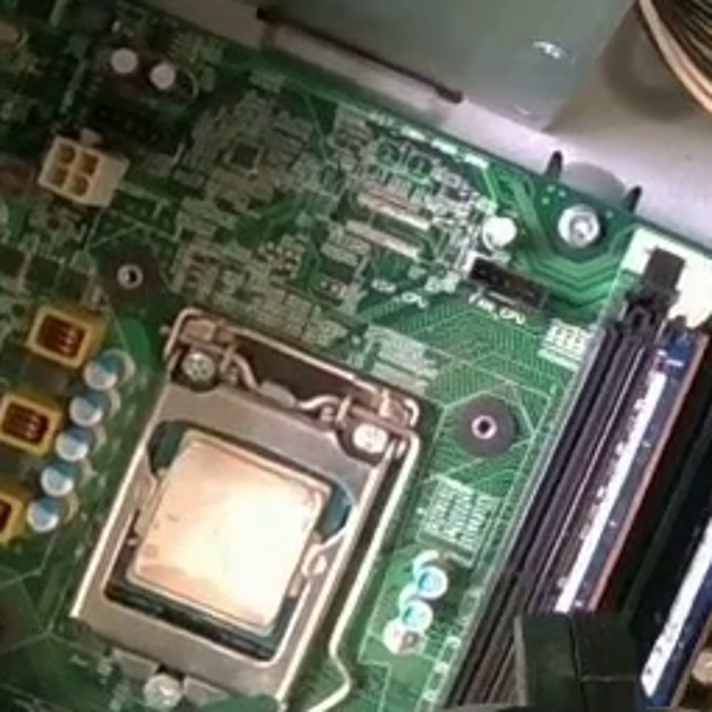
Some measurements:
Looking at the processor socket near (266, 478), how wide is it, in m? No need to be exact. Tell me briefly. The processor socket near (266, 478) is roughly 0.05 m across.
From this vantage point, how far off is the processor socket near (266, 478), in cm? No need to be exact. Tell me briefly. The distance from the camera to the processor socket near (266, 478) is 21 cm.
